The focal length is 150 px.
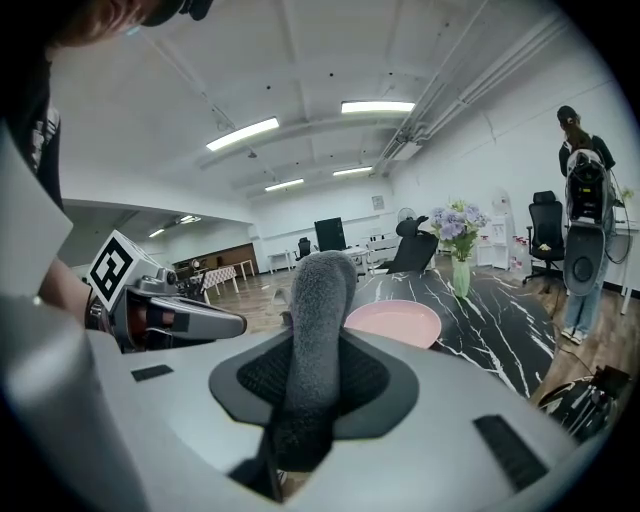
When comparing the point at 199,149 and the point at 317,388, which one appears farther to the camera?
the point at 199,149

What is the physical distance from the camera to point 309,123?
2632mm

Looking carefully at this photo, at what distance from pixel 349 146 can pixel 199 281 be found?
196.61 inches

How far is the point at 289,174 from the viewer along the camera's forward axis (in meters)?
4.838

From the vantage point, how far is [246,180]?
447.0 cm

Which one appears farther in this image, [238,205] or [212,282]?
[238,205]

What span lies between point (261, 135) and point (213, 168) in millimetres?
1800

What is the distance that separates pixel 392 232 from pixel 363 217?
4.046ft

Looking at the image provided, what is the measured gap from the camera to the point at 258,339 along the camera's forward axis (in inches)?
2.84

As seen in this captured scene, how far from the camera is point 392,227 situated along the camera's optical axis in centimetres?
540.7

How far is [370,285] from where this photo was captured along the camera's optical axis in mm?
719

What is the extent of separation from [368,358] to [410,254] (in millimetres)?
1145

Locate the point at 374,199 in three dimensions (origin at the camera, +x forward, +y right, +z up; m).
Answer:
(5.409, 2.044, 2.090)

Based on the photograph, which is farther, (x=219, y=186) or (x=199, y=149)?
(x=219, y=186)

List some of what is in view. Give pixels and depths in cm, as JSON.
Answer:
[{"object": "fuzzy grey cloth", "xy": [317, 299], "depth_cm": 9.1}]

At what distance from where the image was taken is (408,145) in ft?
10.003

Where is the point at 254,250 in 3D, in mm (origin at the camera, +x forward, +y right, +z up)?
(5792, -2695, 140)

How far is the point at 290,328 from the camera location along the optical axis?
0.090 m
